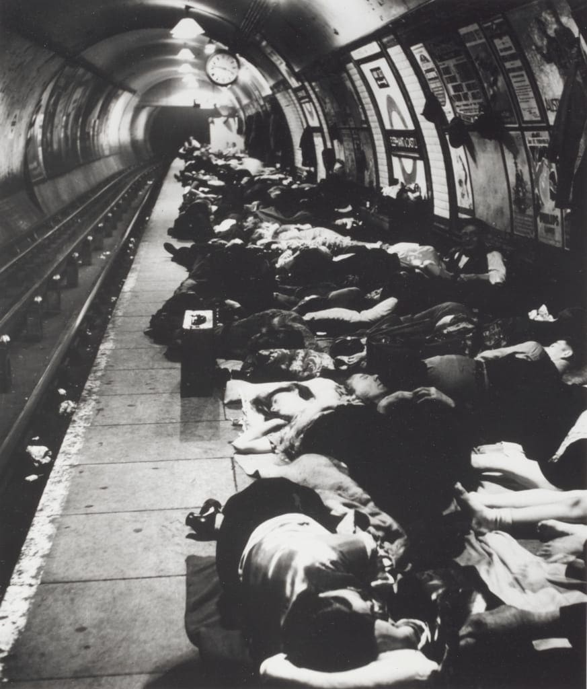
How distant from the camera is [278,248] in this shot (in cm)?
967

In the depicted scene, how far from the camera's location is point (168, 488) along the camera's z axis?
14.6 feet

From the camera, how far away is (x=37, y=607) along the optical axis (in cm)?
331

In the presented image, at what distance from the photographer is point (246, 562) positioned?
306 cm

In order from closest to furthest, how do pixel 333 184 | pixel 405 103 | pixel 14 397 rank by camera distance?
pixel 14 397
pixel 405 103
pixel 333 184

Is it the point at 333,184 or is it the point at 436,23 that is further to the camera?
the point at 333,184

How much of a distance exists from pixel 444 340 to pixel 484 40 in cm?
311

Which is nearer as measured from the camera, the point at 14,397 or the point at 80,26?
the point at 14,397

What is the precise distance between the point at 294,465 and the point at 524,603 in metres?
1.54

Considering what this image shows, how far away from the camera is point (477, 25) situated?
6.89m

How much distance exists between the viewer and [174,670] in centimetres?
289

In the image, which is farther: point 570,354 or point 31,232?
point 31,232

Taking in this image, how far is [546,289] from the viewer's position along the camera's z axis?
21.1 ft

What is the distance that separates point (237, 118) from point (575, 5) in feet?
117

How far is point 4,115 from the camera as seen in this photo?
1466cm

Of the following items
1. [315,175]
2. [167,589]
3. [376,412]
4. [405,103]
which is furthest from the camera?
[315,175]

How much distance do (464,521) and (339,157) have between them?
13909 millimetres

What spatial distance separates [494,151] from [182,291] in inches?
140

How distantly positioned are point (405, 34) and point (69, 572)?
7124 millimetres

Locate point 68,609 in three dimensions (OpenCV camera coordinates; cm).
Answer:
(-97, 114, 329)

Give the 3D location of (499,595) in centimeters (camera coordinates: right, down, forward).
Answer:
(85, 104, 316)

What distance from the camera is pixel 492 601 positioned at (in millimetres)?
3105

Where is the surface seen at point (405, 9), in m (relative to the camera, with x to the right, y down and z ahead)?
(1.14, -3.42, 7.79)
